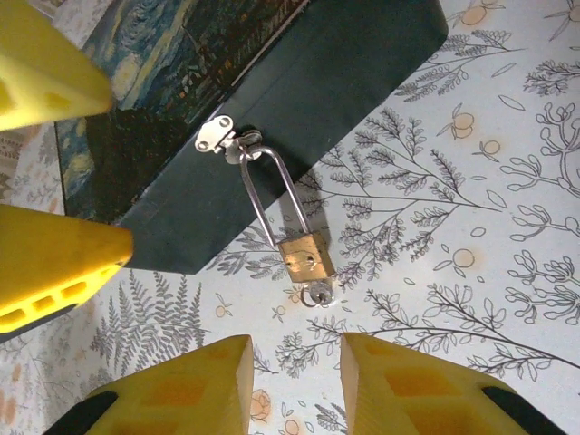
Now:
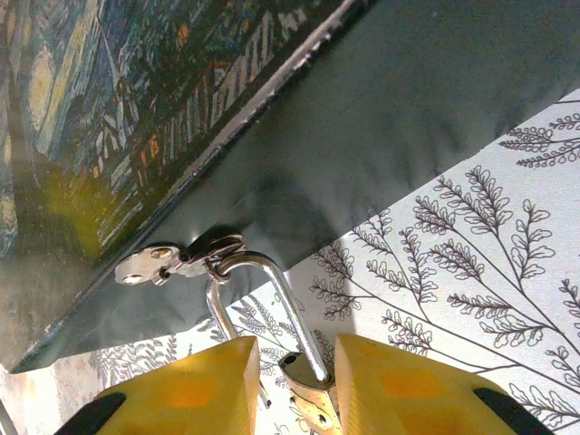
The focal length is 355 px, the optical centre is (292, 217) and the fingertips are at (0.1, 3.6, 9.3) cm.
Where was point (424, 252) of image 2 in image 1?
[363, 159]
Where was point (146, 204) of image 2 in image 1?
[223, 88]
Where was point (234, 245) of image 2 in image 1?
[257, 138]
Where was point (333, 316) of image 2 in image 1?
[311, 216]
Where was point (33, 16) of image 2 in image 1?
[116, 42]
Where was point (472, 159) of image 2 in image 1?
[382, 105]
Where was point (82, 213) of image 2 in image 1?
[170, 119]
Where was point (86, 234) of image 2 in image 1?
[174, 126]
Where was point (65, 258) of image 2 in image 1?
[150, 149]
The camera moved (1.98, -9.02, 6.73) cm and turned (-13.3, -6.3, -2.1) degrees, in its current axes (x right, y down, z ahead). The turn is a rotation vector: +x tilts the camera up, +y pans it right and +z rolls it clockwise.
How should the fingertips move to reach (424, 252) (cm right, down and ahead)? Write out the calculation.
Same point in image 1: (363, 159)
Lens distortion: small
With the camera's turn undone = (363, 159) rotated by (13.3, 6.3, 2.1) degrees = (415, 70)
Parallax in y = 70 - 252 = -182 px
Pixels from centre = 70 - 217 = -147 px
Depth = (focal length * move down - pixels from centre * move ahead) / parallax = (355 * (-9.02) - (-147) * 6.73) / (-182) = (-3202.1 - (-989.31)) / (-182) = -2212.79 / (-182) = 12.2 cm
Right of the camera = (x - centre x) * depth / focal length = (424 - 292) * 12.2 / 355 = 4.5 cm
Down from the camera = (y - centre y) * depth / focal length = (252 - 217) * 12.2 / 355 = 1.2 cm
From the fingertips = (right, down, depth) - fingertips = (4.5, 1.2, 12.2) - (0.1, 3.6, 9.3) = (4.4, -2.4, 2.9) cm
Is that point where the fingertips would close? no
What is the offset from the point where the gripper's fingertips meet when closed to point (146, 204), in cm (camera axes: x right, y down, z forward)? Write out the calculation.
Same point in image 1: (223, 88)
Lens distortion: small
With the camera's turn undone = (223, 88) rotated by (13.3, 6.3, 2.1) degrees = (264, -15)
Parallax in y = -15 - 204 = -219 px
Pixels from centre = -15 - 217 = -232 px
Depth = (focal length * move down - pixels from centre * move ahead) / parallax = (355 * (-9.02) - (-232) * 6.73) / (-219) = (-3202.1 - (-1561.36)) / (-219) = -1640.74 / (-219) = 7.5 cm
Right of the camera = (x - centre x) * depth / focal length = (146 - 292) * 7.5 / 355 = -3.1 cm
Down from the camera = (y - centre y) * depth / focal length = (204 - 217) * 7.5 / 355 = -0.3 cm
From the fingertips = (right, down, depth) - fingertips = (-3.1, -0.3, 7.5) - (0.1, 3.6, 9.3) = (-3.2, -3.9, -1.8) cm
Is that point where the fingertips would close? no
